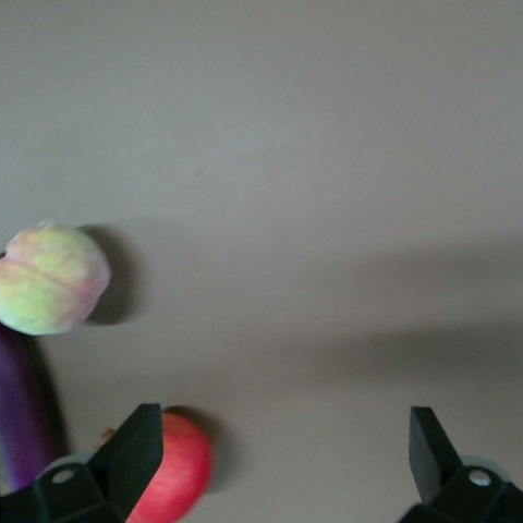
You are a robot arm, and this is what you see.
<question>Which direction, right or left, must x grow across the image so that the peach near [45, 286] gets a smaller x than the red fruit near [178, 484]?
a) left
b) right</question>
<answer>b</answer>
<question>If the eggplant near [3, 373] tows the red fruit near [178, 484] behind it, which way is the pair heading in the image, right or left?
a) right
b) left</question>
<answer>b</answer>
<question>Sorting by position in the frame with the highest in the image listed first, which of the peach near [45, 286] or the red fruit near [178, 484] comes first?
a) the red fruit
b) the peach</question>
<answer>b</answer>
